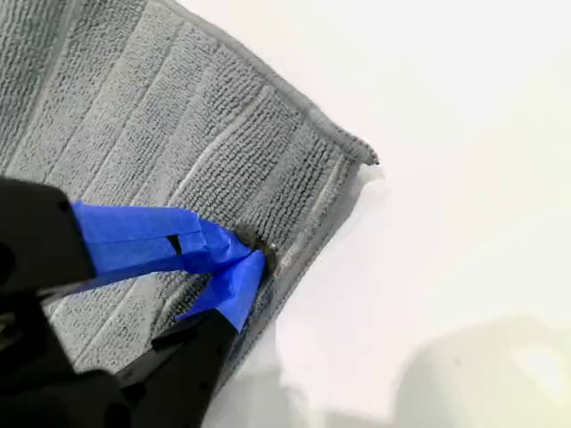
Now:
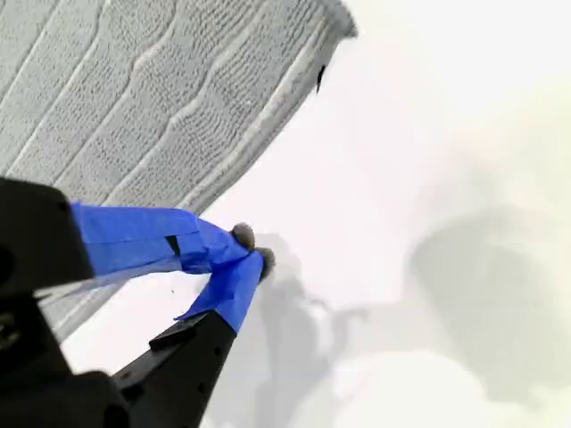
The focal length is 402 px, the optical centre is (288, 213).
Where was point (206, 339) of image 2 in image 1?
on the gripper
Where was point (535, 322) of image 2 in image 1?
out of view
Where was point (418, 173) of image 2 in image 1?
out of view
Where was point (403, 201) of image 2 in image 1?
out of view
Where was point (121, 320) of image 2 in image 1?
out of view
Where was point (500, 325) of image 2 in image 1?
out of view
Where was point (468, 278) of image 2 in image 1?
out of view
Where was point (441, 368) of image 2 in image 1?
out of view
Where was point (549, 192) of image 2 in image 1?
out of view
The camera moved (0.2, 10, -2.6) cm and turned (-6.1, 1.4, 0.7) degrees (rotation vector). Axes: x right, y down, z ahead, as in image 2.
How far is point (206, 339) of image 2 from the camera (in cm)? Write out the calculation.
Same point in image 1: it moves with the camera, so can't triangulate
Depth: about 9.9 cm
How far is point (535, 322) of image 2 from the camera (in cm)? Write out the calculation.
Same point in image 1: out of view, so can't triangulate
Depth: about 12.2 cm
